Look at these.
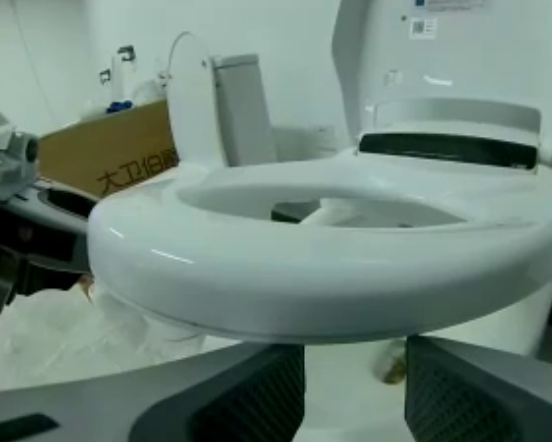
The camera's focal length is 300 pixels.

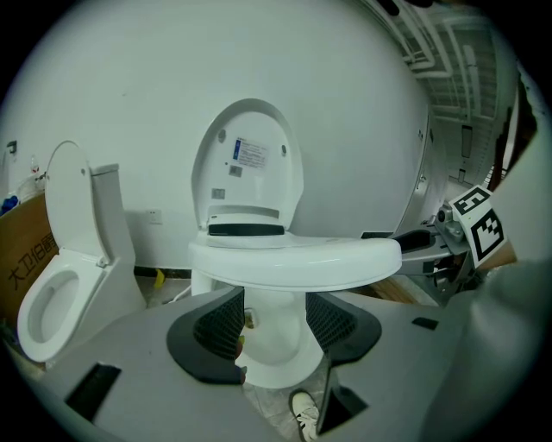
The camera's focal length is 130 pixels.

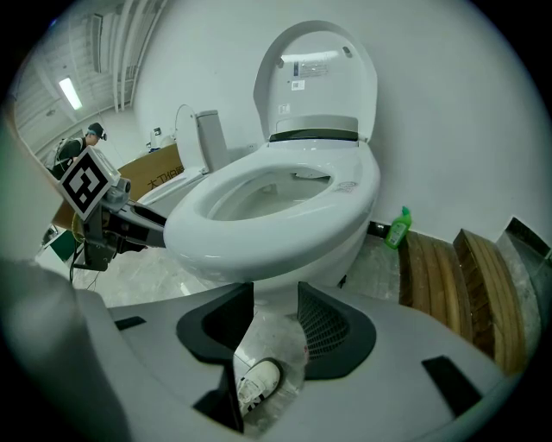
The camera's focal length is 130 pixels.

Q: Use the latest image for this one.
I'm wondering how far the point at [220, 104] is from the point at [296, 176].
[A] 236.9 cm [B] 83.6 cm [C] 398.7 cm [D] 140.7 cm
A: [B]
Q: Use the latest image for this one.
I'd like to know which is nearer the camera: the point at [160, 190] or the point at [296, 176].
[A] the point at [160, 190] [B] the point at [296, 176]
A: [B]
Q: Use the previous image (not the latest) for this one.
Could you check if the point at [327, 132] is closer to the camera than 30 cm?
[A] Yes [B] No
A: [B]
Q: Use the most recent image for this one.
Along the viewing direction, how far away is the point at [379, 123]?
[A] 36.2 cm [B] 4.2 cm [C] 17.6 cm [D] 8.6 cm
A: [A]
